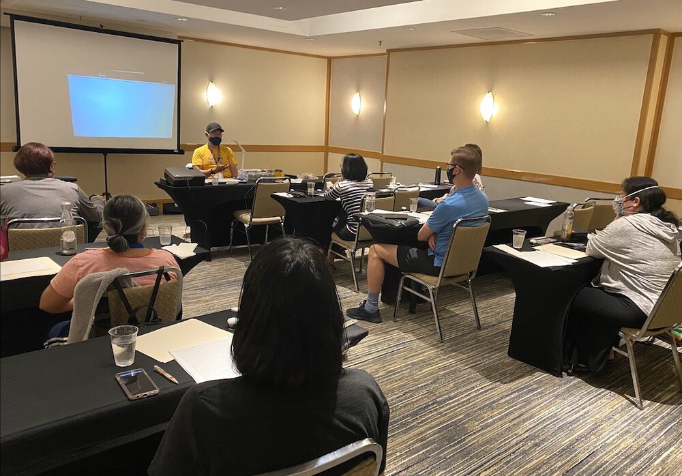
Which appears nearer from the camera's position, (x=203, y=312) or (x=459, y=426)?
(x=459, y=426)

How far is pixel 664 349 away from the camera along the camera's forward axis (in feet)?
11.9

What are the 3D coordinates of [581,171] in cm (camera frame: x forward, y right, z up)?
(599, 275, 76)

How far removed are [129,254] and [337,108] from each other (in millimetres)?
7628

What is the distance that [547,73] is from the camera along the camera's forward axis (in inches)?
243

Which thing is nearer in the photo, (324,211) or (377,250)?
(377,250)

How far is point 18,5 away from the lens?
19.3ft

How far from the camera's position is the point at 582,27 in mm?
5414

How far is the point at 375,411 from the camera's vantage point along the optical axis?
1.15m

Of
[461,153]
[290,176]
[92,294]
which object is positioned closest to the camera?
[92,294]

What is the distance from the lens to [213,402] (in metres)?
1.00

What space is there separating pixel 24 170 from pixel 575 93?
550cm

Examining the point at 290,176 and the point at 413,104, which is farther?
the point at 413,104

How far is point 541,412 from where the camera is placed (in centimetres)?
277

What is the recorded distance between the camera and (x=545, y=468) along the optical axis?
232cm

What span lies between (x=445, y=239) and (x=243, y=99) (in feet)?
18.9

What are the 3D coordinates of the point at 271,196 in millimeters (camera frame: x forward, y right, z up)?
(4965, -657, 398)

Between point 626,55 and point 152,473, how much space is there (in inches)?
239

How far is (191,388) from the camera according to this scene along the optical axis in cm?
103

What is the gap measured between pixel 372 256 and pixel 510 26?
3.30 m

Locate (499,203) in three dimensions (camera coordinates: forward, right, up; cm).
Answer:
(497, 151, 33)

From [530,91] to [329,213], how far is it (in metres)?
3.23

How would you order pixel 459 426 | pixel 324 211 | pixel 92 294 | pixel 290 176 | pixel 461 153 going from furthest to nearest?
pixel 290 176, pixel 324 211, pixel 461 153, pixel 459 426, pixel 92 294
